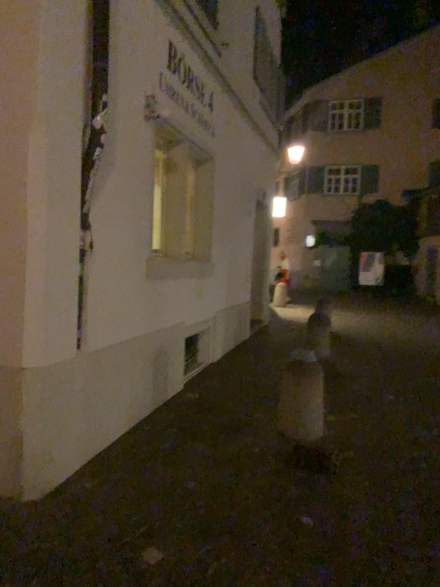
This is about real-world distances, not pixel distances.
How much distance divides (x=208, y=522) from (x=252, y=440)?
1.25m

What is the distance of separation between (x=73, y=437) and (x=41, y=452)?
33 centimetres

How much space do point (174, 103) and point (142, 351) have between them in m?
2.35

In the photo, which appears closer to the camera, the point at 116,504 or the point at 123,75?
the point at 116,504

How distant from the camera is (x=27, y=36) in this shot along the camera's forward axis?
2.69 metres

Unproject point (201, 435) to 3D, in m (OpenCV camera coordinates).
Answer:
(-0.14, 1.19, 3.92)

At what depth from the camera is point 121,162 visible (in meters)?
3.63

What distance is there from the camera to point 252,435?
4.01 meters

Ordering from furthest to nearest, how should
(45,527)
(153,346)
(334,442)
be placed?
(153,346) → (334,442) → (45,527)

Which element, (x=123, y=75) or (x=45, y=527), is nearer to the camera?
(x=45, y=527)

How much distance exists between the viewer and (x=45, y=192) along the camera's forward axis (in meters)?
2.76

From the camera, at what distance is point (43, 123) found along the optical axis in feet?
8.88

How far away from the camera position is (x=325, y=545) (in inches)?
103

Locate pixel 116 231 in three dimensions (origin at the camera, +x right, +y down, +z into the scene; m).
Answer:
(-0.76, -0.41, 3.62)

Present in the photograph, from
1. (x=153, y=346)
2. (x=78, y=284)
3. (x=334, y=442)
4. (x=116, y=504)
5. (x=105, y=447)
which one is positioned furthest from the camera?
(x=153, y=346)

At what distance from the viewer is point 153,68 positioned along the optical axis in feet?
13.4

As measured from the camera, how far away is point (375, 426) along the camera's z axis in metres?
4.46

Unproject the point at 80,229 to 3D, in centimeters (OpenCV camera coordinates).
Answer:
(-89, -37, 312)

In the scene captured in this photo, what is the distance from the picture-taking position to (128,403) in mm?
3951

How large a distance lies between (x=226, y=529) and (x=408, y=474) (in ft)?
5.26

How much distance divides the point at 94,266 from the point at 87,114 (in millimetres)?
973

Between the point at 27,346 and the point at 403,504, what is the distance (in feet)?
8.26
